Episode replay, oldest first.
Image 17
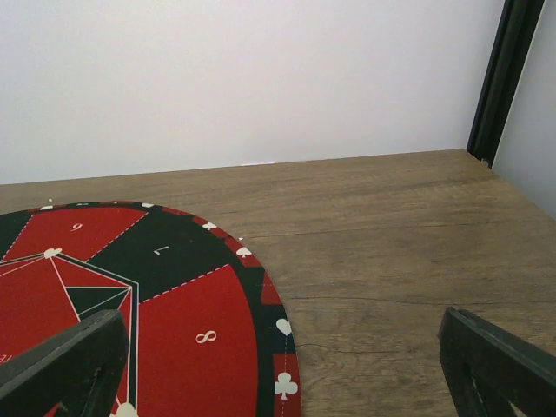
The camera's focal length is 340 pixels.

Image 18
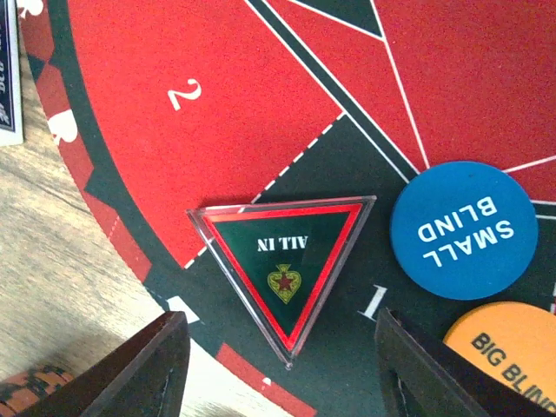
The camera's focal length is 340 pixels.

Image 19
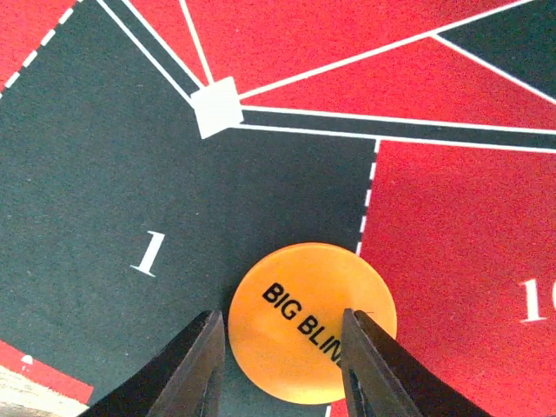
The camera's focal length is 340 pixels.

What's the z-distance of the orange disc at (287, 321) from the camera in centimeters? 9.7 cm
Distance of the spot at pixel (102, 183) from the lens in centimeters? 9.5 cm
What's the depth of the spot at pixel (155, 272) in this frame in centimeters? 9.9 cm
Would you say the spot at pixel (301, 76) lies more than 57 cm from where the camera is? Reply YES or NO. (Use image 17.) NO
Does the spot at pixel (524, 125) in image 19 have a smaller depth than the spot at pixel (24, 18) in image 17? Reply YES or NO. YES
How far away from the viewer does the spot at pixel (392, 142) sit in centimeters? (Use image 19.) 9.3 cm
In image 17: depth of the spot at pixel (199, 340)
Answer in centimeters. 23.1 cm
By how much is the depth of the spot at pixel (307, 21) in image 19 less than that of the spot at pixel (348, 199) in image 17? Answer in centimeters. 28.9 cm
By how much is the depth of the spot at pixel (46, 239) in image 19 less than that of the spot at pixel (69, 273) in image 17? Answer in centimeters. 20.2 cm
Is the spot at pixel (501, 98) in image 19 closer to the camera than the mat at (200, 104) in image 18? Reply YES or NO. YES
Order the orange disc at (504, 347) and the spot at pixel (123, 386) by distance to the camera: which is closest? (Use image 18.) the spot at pixel (123, 386)
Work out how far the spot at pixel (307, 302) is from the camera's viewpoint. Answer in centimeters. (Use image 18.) 12.6 cm
